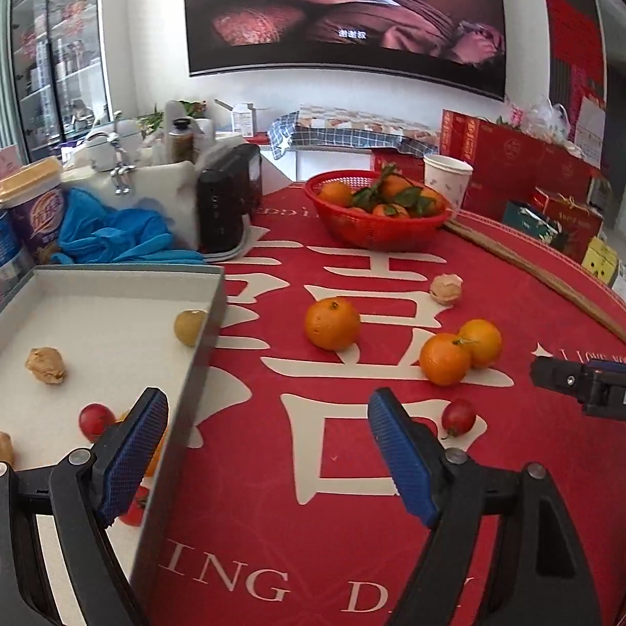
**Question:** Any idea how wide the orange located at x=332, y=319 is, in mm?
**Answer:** The orange located at x=332, y=319: about 36 mm.

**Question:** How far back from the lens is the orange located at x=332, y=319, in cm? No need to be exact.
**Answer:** I'd say 20 cm.

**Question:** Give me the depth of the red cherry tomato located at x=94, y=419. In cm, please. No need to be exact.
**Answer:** It's roughly 15 cm from the lens.

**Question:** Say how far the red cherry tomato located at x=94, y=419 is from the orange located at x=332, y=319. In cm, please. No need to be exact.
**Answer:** Just about 16 cm.

